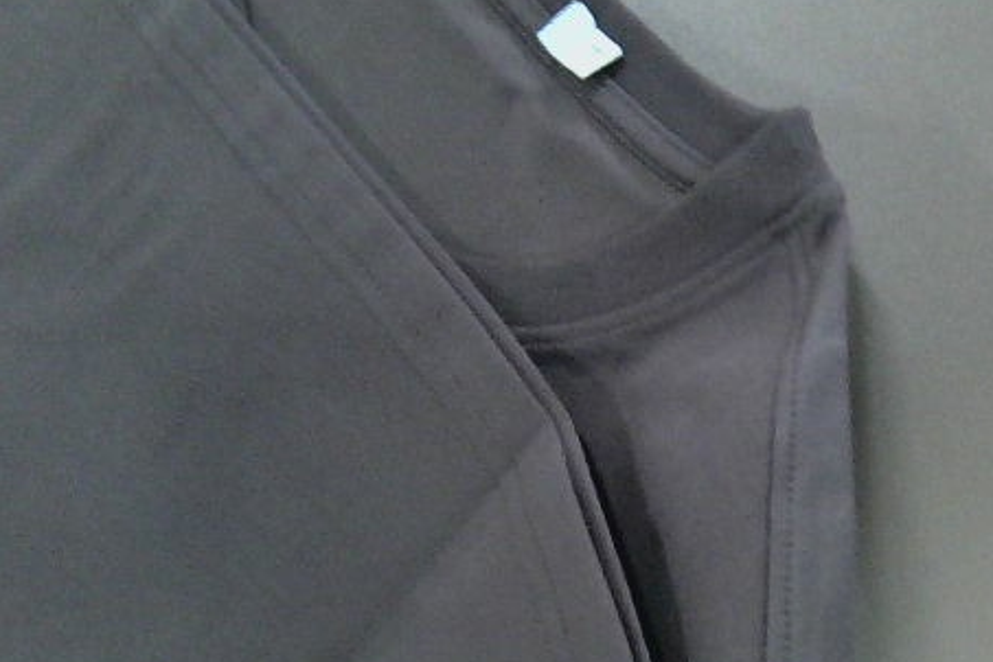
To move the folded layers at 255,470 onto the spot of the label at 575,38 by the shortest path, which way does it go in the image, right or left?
right
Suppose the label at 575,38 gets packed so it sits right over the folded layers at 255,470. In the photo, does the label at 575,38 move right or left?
left
